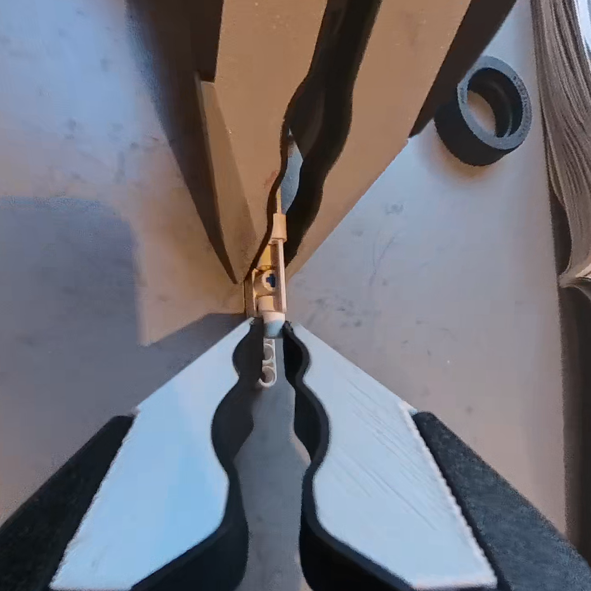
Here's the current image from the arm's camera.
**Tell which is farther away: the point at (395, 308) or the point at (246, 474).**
the point at (395, 308)

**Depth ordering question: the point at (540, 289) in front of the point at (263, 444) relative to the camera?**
nope

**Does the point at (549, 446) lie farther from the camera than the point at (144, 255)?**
yep

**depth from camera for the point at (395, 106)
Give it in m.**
0.140 m

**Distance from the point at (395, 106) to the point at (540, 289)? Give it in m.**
0.134 m

